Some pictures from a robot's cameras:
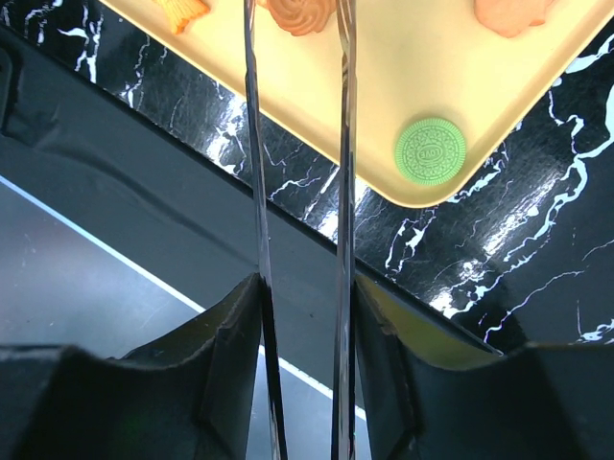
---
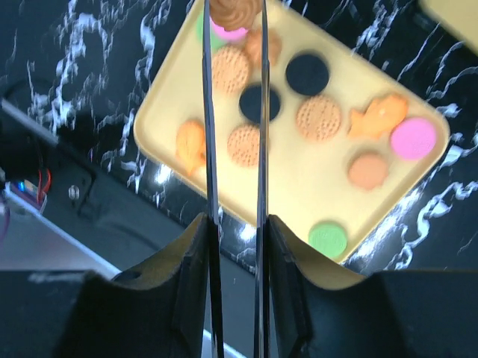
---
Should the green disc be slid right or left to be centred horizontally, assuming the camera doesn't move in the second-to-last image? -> left
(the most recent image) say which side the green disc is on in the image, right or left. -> right
